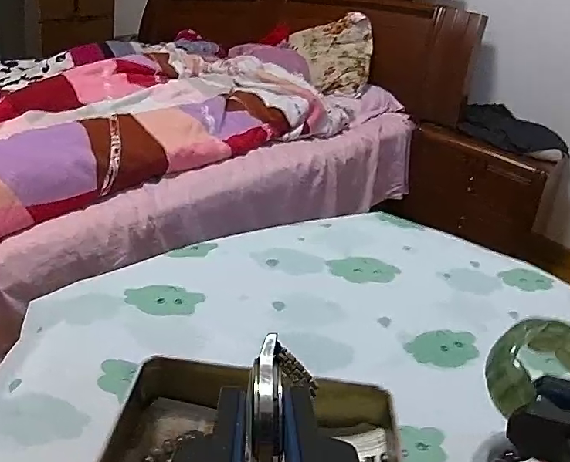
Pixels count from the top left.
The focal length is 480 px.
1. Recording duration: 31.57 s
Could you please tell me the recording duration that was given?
The recording duration is 31.57 s.
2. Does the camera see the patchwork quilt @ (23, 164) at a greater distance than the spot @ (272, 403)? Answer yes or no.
yes
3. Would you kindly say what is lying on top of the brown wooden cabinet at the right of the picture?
It is a dark, crumpled piece of cloth.
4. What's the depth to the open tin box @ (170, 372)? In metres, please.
0.27 metres
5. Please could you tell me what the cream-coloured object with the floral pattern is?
A pillow
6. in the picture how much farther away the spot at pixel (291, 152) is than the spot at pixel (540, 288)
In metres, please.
0.85 metres
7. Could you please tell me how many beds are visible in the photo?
There is one bed.
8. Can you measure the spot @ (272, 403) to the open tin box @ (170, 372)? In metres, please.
0.18 metres
